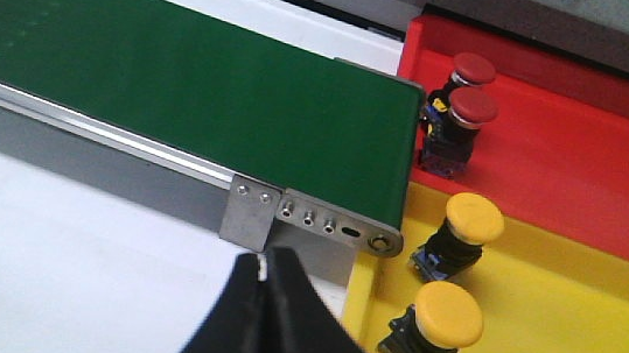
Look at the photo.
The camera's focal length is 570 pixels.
Query: Suppose another picture is butted against this photo's right edge. Is the yellow button at (447, 312) nearer that shared border than the opposite edge?
Result: yes
Query: Dragging both straight at the camera, does the yellow button at (447, 312) reach it after the red button at (473, 68)?
Result: no
